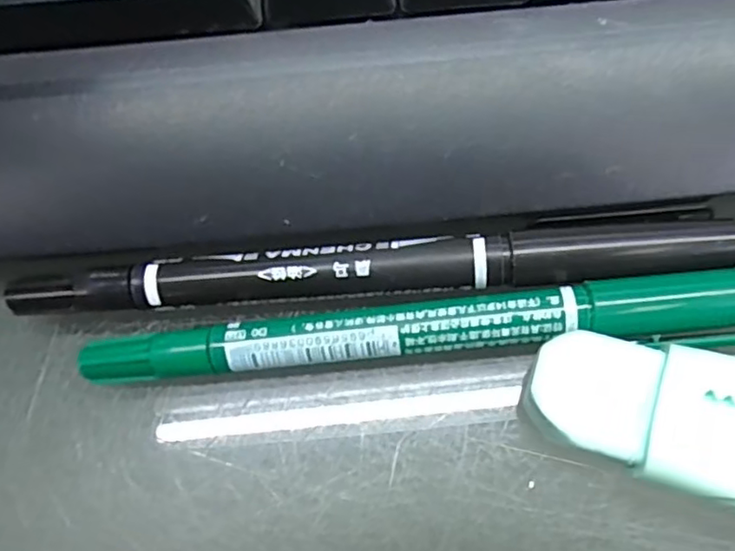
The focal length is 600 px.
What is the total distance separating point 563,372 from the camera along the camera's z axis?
3.86 inches

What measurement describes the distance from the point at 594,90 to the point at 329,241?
0.056 meters

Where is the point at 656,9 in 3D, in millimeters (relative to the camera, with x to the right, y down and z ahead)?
(53, -48, 110)

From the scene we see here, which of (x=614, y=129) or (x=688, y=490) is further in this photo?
(x=614, y=129)

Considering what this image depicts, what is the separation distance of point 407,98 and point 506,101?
18mm

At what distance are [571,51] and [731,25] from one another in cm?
2.9

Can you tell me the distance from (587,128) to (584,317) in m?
0.035

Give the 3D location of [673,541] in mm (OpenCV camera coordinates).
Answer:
(55, 47, 98)

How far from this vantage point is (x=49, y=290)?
12.3 centimetres

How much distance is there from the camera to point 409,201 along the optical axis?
11.5 cm

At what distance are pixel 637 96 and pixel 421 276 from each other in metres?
0.051

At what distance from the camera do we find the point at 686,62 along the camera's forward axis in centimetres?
10.8

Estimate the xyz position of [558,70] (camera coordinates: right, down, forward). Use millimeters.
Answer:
(35, -36, 111)

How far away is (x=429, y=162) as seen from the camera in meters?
0.115

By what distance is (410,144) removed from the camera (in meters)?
0.114

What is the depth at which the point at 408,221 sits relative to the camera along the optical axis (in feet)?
0.380

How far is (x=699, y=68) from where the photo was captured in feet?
0.355

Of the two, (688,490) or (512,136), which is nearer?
(688,490)

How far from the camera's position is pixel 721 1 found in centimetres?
10.9
